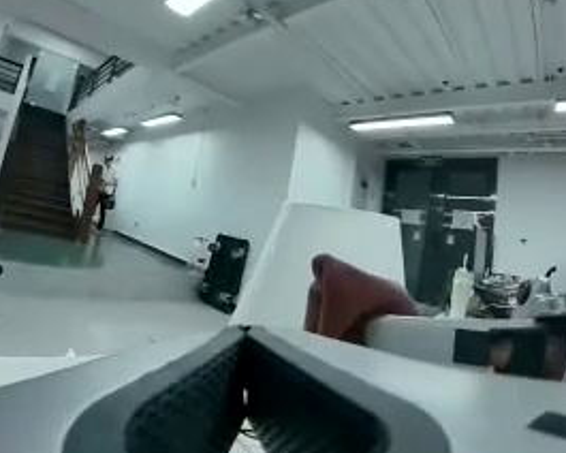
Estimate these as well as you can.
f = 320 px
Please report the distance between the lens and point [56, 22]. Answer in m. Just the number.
2.24
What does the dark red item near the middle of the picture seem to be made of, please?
It seems to be made of soft fabric.
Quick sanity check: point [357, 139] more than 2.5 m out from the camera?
Yep.
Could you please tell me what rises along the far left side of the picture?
It is a dark staircase leading to an upper level.
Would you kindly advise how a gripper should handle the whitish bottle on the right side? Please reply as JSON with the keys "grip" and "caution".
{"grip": "Hold it gently around the middle of its body and keep it upright.", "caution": "Avoid squeezing hard, as it may hold liquid, and take care not to knock the items beside it."}
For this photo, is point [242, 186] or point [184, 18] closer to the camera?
point [184, 18]
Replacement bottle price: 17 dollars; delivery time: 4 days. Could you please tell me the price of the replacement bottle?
The replacement bottle costs 17 dollars.
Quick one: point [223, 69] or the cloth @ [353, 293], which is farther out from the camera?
point [223, 69]
